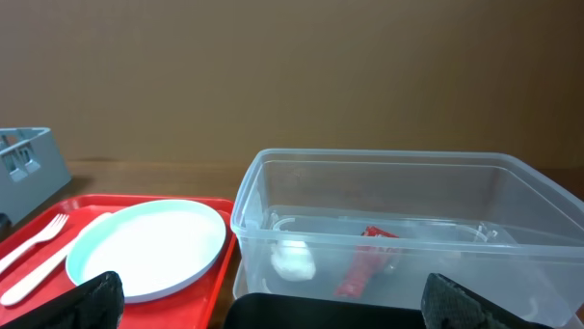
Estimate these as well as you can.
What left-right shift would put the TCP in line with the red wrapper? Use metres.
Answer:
Maybe 0.080 m right.
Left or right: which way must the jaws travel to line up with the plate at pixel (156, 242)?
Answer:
That's left.
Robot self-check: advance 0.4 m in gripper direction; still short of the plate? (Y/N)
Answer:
N
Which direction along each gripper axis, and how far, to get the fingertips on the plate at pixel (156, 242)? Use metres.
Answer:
Shift 0.151 m left, 0.177 m down and 0.255 m forward.
